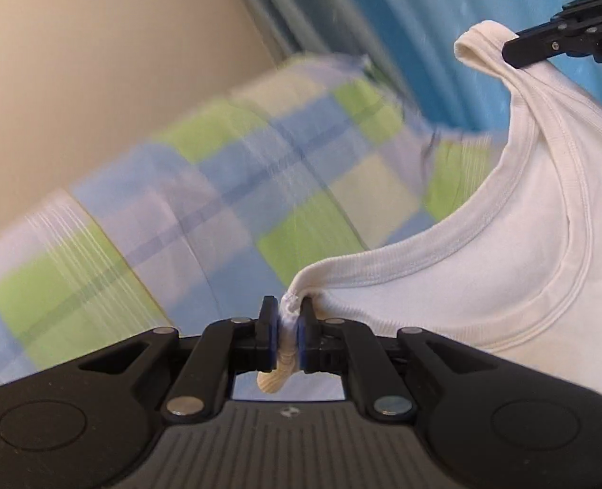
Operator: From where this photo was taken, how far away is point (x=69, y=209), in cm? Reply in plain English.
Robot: The range from the camera to point (x=69, y=209) is 37.1 centimetres.
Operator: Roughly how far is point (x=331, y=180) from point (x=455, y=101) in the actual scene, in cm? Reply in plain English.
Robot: Taking depth into account, point (x=331, y=180) and point (x=455, y=101) are 41.1 centimetres apart.
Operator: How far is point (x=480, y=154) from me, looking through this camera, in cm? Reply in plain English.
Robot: The z-distance from the camera to point (x=480, y=154) is 59.0 centimetres.
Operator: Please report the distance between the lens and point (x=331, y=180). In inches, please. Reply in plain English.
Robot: The distance from the camera to point (x=331, y=180) is 23.3 inches.
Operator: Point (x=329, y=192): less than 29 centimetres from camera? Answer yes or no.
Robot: no
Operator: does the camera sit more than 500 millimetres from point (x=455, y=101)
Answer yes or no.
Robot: yes
